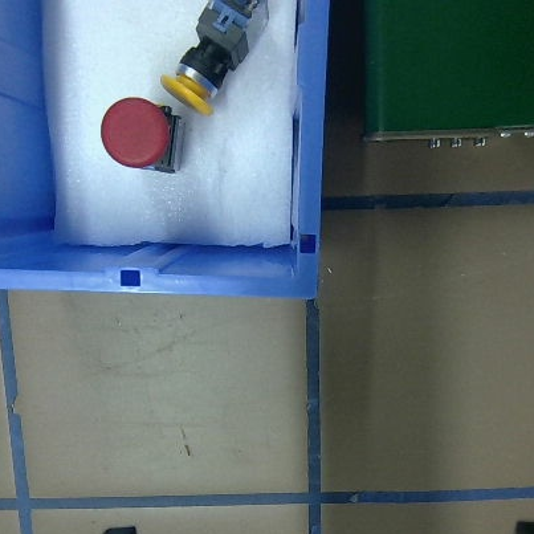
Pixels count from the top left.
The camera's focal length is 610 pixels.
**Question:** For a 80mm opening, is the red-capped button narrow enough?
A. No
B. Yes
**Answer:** B. Yes

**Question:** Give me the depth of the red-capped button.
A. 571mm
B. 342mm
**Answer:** B. 342mm

